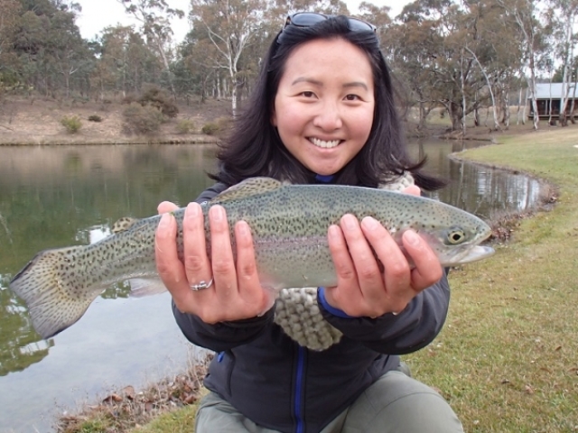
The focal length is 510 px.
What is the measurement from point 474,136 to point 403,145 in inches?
2122

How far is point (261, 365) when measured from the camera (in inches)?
123

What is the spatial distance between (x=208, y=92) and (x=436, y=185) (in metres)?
76.9

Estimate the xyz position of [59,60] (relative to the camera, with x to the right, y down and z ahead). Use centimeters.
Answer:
(-2843, -1927, 6366)

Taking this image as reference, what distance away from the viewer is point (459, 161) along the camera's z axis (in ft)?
105

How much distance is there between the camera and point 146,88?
197ft

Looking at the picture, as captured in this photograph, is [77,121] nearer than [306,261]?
No

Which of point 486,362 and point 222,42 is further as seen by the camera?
point 222,42

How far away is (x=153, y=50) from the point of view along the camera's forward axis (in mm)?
75188

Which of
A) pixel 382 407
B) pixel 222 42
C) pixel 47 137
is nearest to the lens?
pixel 382 407

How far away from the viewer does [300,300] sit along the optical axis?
3078mm

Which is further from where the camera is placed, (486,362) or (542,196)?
(542,196)

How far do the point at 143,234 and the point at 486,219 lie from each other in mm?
13507

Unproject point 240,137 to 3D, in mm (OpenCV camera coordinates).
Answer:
(-336, -549, 3578)

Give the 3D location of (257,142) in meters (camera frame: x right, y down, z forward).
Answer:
(-0.22, -0.52, 3.56)

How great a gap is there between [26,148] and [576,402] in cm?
4455

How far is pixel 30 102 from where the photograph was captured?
183ft

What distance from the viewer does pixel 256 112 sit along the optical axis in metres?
3.55

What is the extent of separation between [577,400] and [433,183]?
2357mm

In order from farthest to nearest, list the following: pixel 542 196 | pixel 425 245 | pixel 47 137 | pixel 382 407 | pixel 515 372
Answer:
pixel 47 137, pixel 542 196, pixel 515 372, pixel 382 407, pixel 425 245

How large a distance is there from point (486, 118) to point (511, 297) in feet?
216

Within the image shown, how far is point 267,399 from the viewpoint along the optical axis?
122 inches

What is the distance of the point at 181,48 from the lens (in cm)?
7719
